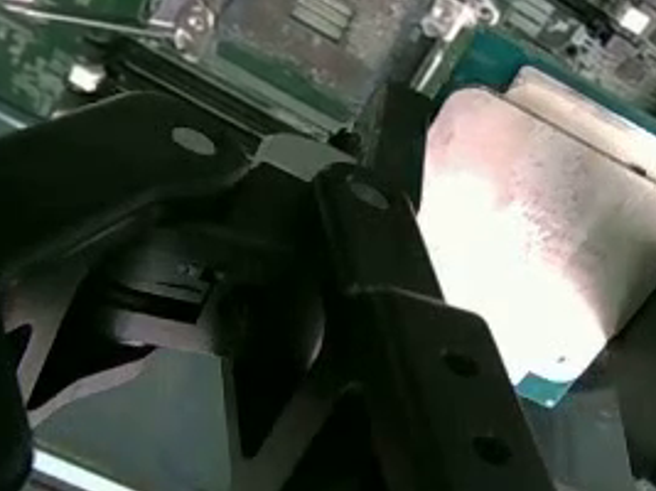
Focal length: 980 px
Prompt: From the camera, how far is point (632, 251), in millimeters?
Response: Roughly 145 millimeters.

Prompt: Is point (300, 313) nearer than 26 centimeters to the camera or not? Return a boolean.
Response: True

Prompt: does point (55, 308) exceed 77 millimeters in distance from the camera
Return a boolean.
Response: True

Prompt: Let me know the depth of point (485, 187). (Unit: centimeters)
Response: Roughly 14.3 centimeters.

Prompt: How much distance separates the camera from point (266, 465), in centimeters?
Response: Roughly 10.3 centimeters.

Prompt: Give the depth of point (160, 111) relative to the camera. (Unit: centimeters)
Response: Roughly 11.6 centimeters.

